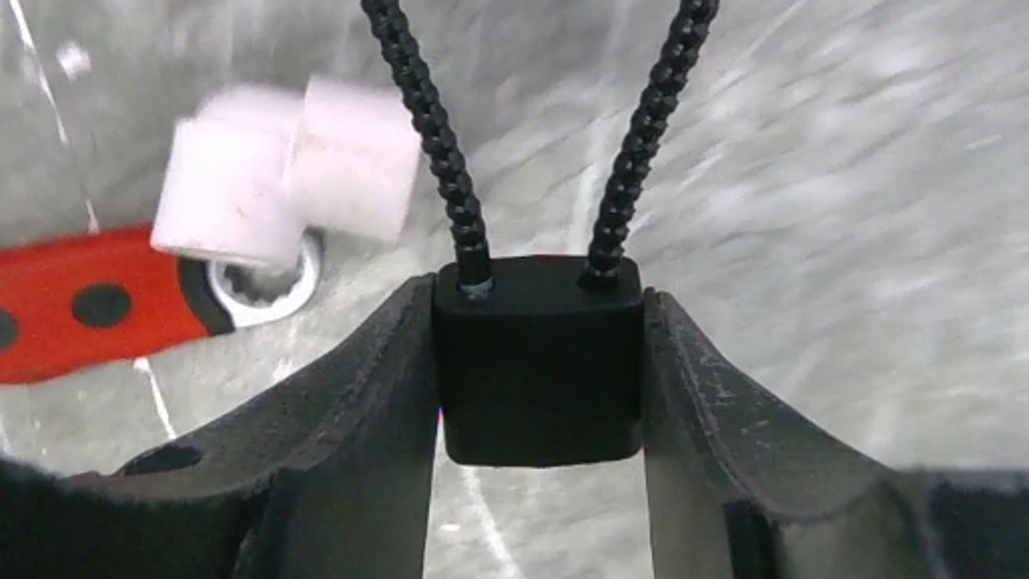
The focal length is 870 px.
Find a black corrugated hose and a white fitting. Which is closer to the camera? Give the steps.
Black corrugated hose: at (640, 153), depth ~ 12.7 cm
White fitting: at (293, 163), depth ~ 20.3 cm
Depths: 12.7 < 20.3
Closer: black corrugated hose
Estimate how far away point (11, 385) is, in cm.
22.3
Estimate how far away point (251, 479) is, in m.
0.068
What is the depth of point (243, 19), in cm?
22.5
